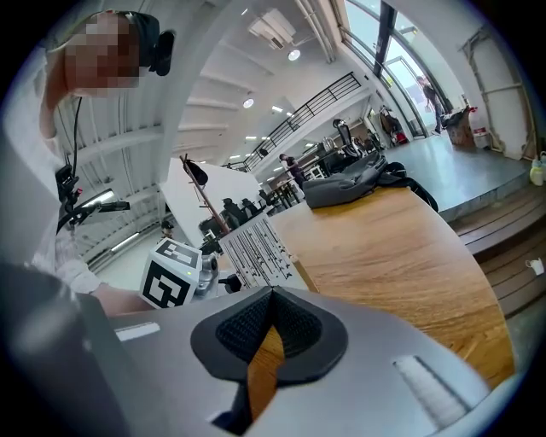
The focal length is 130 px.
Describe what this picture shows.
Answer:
A fisheye view from a gripper shows a wooden tabletop with a dark item lying on it, a person wearing a headset at the left, and a large bright room with a railed upper level and tall windows.
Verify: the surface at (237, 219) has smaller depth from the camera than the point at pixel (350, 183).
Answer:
Nope
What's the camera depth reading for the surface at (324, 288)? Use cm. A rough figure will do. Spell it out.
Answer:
Eighteen centimetres
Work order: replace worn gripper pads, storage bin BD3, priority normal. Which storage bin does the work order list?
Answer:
BD3
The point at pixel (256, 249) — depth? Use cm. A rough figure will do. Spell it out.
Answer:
Nineteen centimetres
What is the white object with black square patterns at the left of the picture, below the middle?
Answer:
A cube with printed markers
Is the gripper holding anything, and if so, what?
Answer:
No, it doesn't appear to be holding anything
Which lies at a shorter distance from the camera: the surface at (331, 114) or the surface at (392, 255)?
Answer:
The surface at (392, 255)
